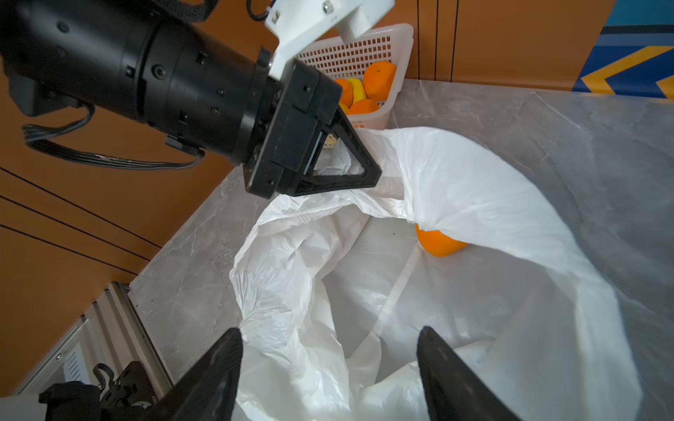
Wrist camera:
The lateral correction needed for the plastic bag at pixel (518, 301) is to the right.
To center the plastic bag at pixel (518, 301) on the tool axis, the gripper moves 221 millimetres right and 130 millimetres down.
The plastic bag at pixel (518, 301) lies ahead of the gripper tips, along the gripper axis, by 132 millimetres.
